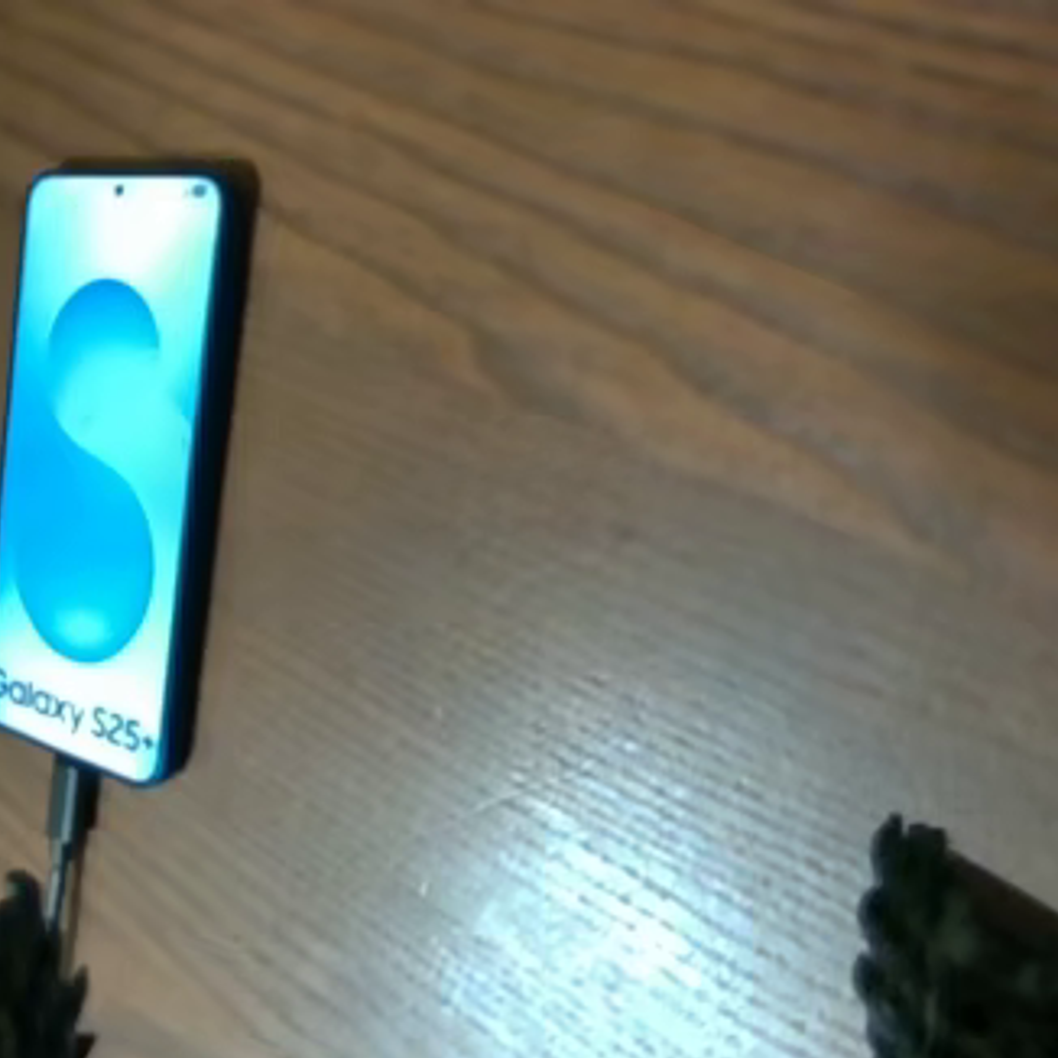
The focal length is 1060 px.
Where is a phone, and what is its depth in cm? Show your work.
Pixel: (134, 225)
Endpoints: (74, 757), (146, 164)
Apparent span = sqrt((146 - 74)^2 + (757 - 164)^2) = 597 px
Real span: about 15.5 cm
Depth = focal length * real span / apparent span = 1060 * 15.5 / 597 = 27.5 cm
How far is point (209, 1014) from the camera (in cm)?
27.9
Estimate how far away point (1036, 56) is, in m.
0.17
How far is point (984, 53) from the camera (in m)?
0.18
